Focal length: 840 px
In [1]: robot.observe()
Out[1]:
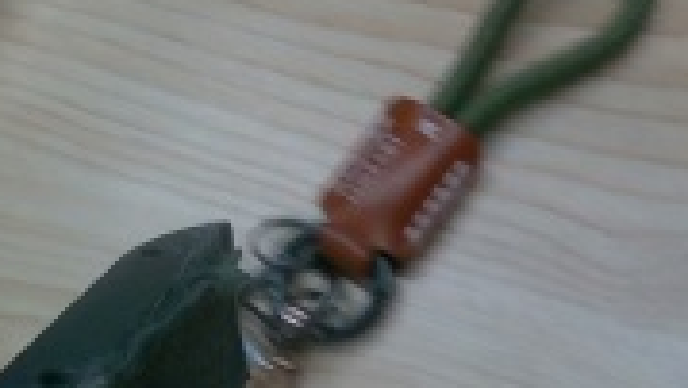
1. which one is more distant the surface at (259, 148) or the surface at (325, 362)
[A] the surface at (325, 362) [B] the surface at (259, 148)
[B]
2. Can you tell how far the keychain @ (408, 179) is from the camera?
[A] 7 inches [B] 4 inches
[A]
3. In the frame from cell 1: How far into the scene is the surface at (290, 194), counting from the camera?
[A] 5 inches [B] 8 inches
[B]
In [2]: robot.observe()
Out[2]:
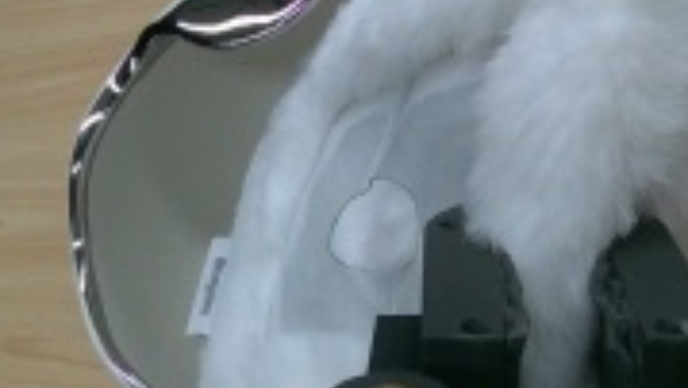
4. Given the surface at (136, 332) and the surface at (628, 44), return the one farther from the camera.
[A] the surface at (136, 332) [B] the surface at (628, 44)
[A]
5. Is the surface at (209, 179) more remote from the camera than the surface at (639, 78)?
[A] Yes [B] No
[A]
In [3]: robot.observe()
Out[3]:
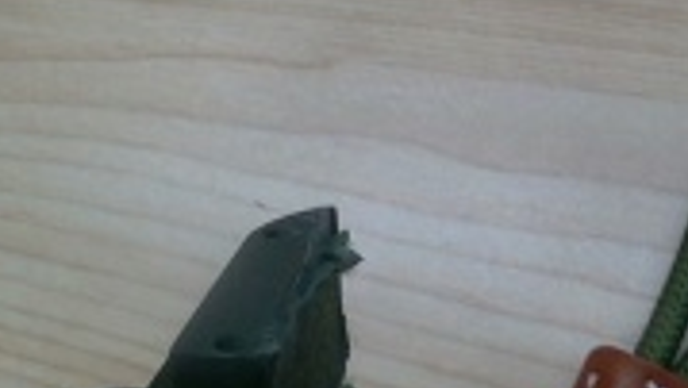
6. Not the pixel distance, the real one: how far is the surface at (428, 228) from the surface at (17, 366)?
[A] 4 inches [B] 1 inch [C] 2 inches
[A]
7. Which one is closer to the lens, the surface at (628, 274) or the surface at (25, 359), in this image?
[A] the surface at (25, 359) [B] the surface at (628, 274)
[B]
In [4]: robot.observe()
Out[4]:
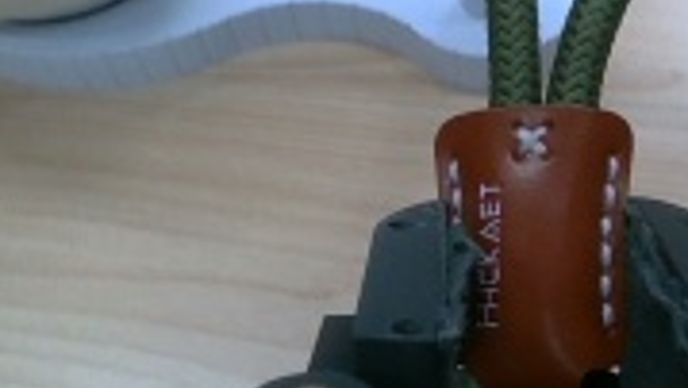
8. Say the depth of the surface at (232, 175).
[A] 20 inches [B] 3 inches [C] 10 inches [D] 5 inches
[C]
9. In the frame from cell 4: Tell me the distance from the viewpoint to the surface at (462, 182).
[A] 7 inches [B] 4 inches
[B]
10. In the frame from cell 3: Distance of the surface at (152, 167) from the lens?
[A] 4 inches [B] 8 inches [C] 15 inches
[B]
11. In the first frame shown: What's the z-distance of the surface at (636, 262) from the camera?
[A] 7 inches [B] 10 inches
[A]
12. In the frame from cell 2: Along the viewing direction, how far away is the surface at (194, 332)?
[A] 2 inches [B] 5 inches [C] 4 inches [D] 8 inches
[D]
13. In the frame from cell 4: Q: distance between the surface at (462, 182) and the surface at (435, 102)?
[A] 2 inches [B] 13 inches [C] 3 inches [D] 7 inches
[D]
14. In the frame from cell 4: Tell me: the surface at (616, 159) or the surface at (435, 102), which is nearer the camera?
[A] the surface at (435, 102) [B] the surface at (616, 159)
[B]
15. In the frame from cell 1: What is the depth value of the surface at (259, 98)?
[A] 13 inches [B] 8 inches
[B]
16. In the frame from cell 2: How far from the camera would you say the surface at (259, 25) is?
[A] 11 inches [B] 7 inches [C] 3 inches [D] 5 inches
[B]
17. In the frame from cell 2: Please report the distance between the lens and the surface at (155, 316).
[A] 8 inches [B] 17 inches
[A]
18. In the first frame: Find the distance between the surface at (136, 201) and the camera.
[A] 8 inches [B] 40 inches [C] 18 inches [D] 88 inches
[A]
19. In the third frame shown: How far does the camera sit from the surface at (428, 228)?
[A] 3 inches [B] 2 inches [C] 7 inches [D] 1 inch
[C]
